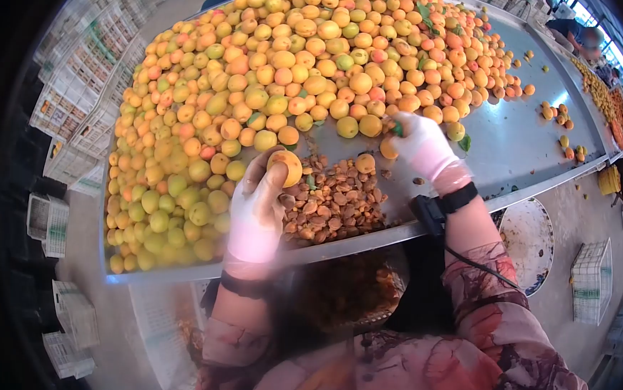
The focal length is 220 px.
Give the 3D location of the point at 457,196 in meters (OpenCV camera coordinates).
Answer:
(0.194, 0.000, 0.249)

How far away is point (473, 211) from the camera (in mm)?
242

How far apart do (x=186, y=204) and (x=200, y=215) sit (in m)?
0.051

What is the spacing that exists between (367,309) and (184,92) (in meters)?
0.764

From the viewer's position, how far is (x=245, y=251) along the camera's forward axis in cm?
24.4

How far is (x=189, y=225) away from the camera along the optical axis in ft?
1.208

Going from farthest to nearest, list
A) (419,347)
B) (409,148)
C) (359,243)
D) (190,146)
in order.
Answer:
1. (190,146)
2. (359,243)
3. (409,148)
4. (419,347)

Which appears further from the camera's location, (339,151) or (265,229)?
(339,151)

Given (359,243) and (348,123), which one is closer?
(359,243)

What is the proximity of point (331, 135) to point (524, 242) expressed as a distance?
0.772m

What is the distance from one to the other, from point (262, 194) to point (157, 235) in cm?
29.8

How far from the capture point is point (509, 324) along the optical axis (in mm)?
139

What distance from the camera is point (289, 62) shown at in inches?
15.64

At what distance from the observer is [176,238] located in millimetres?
356

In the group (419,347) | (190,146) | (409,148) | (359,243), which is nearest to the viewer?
(419,347)

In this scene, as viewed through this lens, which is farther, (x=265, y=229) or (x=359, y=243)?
(x=359, y=243)

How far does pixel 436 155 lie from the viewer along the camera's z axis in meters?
0.265

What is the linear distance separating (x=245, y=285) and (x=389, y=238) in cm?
23.1

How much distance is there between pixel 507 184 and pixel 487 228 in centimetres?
28.3

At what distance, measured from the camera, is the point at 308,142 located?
17.65 inches

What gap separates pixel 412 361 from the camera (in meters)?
0.181

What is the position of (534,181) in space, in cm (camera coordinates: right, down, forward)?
(59.8, -4.7, 36.3)

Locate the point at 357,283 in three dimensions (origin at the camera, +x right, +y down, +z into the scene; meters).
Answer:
(0.131, 0.257, 0.592)
